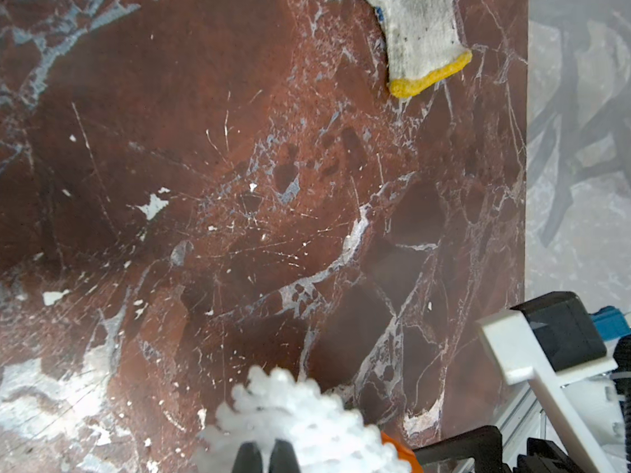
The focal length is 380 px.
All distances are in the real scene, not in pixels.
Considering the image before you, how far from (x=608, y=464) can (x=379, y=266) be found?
0.143 m

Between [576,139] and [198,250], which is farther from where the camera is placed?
[576,139]

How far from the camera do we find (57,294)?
128 mm

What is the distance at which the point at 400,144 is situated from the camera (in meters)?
0.273

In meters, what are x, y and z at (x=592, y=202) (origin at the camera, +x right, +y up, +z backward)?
(0.311, 0.035, -0.477)

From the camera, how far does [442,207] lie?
32.2cm

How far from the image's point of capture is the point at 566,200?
494 millimetres

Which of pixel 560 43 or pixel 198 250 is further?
pixel 560 43

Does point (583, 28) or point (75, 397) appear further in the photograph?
point (583, 28)

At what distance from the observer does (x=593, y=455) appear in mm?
185

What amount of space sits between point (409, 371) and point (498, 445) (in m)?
0.079

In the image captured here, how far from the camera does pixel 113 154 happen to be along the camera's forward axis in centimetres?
13.9

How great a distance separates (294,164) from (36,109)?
120 mm

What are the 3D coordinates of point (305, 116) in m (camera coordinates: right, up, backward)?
(-0.007, 0.061, -0.208)

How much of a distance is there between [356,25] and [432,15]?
68 mm

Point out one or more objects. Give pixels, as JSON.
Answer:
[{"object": "net", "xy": [330, 454]}]

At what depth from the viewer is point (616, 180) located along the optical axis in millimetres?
457

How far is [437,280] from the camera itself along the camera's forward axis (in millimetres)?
328
